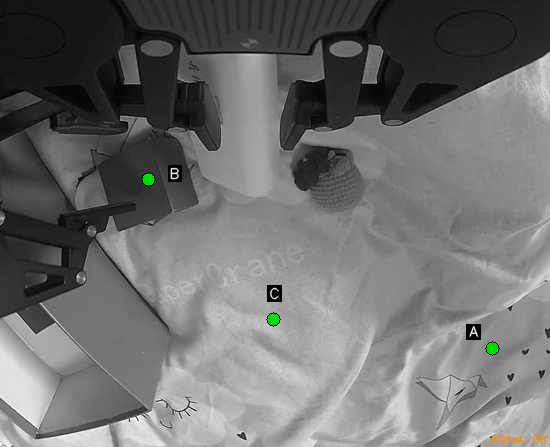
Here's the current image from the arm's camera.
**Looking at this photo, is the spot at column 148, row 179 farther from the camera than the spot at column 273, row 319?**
no

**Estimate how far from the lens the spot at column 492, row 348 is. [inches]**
About 10.8 inches from the camera.

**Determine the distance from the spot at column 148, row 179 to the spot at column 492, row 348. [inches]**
It's about 14.8 inches.

